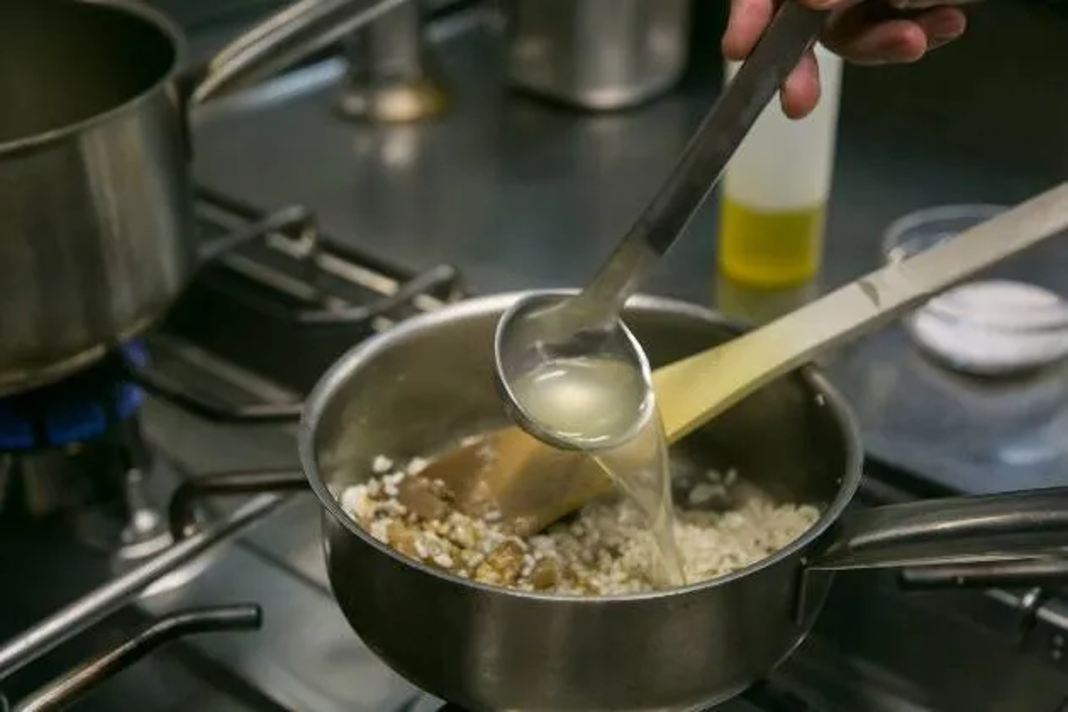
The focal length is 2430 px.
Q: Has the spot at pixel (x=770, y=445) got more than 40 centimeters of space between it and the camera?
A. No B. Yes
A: B.
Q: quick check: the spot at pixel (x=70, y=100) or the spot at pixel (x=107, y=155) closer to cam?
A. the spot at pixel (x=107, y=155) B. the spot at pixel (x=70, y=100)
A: A.
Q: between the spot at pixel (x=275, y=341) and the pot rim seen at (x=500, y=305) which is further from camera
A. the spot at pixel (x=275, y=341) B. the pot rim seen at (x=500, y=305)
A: A.
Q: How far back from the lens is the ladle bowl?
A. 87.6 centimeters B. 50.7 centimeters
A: A.
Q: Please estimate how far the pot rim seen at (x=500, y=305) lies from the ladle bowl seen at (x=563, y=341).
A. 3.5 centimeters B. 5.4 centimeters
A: A.
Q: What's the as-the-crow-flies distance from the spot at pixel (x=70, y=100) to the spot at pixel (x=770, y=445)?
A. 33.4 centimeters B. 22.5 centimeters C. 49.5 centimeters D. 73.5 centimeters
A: A.
